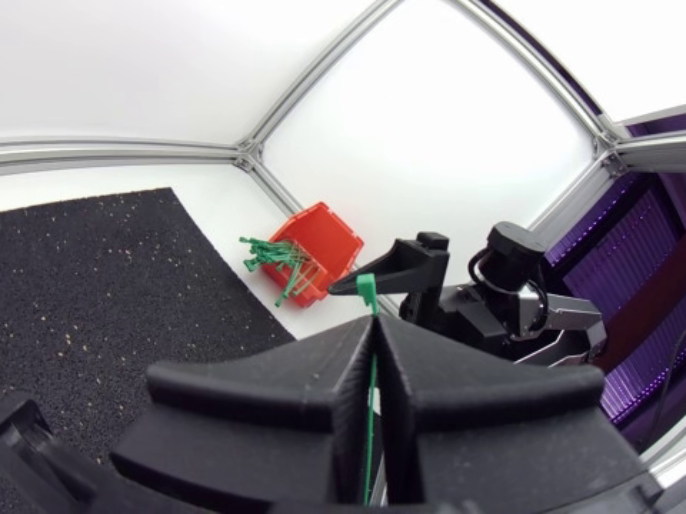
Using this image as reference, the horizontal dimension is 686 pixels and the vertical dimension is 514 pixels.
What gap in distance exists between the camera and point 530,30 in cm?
54.4

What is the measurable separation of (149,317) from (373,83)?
740 mm

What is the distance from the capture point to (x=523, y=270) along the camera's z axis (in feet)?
0.89

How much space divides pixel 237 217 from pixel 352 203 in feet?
1.02

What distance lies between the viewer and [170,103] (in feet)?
1.72

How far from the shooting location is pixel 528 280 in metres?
0.28

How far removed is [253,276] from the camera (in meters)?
0.58

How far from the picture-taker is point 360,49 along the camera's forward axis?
739 mm

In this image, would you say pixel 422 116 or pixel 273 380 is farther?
pixel 422 116

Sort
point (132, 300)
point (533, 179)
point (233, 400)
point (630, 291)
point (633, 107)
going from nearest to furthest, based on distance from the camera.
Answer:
point (233, 400) → point (132, 300) → point (633, 107) → point (533, 179) → point (630, 291)

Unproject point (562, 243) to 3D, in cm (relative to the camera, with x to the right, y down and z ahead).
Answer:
(184.1, -8.5, 228.3)

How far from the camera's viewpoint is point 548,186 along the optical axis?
2.281 ft

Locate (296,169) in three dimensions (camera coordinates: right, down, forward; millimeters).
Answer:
(-132, -242, 874)

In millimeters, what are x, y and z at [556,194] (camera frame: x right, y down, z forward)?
(548, -154, 693)

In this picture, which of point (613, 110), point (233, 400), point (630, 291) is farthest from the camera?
point (630, 291)

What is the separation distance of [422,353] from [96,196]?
51.8cm

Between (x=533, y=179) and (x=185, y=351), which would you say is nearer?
(x=185, y=351)

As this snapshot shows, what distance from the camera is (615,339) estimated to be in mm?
1677

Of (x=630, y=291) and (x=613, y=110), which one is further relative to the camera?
(x=630, y=291)

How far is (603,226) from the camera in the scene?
79.58 inches

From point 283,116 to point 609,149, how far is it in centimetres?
88.6

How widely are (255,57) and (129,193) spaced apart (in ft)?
1.30

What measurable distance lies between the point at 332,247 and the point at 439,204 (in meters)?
0.29
